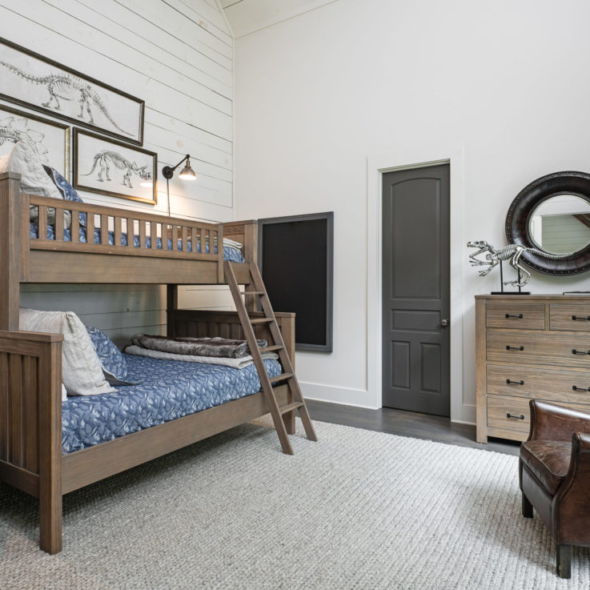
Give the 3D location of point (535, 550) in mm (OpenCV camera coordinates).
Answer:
(919, 974, 1704)

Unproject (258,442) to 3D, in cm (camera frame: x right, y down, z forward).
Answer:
(-24, 97, 293)

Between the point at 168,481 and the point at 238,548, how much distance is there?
2.48 ft

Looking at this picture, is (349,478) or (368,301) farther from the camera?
(368,301)

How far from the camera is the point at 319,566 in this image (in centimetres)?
161

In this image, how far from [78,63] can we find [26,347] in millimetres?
2407

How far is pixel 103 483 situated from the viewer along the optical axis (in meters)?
2.29

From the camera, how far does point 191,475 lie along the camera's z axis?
7.89 feet

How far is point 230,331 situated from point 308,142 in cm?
198

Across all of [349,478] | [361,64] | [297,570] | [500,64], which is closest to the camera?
[297,570]

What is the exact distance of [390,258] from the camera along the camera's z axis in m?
3.87

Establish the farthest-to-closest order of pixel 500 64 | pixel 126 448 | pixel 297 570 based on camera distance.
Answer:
pixel 500 64, pixel 126 448, pixel 297 570

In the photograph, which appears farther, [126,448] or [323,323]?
[323,323]

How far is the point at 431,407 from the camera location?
12.1 ft

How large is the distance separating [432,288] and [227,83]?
2969mm

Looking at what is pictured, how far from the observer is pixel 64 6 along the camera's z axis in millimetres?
3104

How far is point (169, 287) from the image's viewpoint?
12.9 ft

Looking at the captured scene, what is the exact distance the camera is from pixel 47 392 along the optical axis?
167 cm

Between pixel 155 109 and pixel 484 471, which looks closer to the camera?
pixel 484 471

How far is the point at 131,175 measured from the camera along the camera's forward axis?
358cm

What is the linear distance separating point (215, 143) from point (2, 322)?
308 cm

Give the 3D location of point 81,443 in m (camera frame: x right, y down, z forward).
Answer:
(-0.87, 0.60, 1.81)

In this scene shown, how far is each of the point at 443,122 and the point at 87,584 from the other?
3655mm
